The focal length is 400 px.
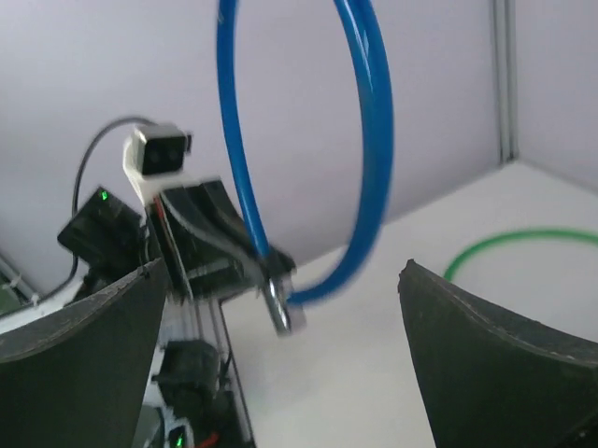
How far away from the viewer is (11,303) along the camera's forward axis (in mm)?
723

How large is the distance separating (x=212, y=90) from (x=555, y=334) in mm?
677

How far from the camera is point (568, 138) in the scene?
756mm

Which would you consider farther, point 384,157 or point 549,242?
point 549,242

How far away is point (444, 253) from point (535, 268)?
0.454 feet

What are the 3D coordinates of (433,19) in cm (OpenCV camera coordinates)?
(24.6, -37.7, 74.3)

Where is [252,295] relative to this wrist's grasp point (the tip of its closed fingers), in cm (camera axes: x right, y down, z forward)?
(-8.4, 12.1, 62.8)

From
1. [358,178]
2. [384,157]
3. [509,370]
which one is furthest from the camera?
[358,178]

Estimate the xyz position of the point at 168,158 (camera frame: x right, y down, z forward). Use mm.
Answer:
(-115, -58, 353)

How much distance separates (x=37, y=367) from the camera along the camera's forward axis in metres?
0.068

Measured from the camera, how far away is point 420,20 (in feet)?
2.413

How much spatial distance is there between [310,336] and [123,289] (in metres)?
0.574

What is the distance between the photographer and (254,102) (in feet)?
2.344

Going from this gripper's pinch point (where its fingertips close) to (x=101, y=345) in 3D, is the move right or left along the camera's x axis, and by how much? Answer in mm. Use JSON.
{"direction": "left", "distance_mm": 40}

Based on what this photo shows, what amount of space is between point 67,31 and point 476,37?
2.366 ft

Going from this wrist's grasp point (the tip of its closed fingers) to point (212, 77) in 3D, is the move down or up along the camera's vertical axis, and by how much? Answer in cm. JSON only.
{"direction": "up", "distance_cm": 26.4}

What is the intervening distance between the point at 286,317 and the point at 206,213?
11.1cm

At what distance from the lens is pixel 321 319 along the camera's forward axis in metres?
0.675

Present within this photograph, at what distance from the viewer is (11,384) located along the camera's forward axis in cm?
6.2

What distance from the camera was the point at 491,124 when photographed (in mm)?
897

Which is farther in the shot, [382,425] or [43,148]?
[43,148]

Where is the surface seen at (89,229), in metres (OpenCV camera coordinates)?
(-0.200, 0.005, 0.376)

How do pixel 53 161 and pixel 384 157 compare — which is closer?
pixel 384 157

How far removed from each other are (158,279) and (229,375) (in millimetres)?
558

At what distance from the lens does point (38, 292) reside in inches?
29.55

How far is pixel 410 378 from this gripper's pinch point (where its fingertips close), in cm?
46.6

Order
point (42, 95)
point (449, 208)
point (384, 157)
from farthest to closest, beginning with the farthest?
1. point (449, 208)
2. point (42, 95)
3. point (384, 157)
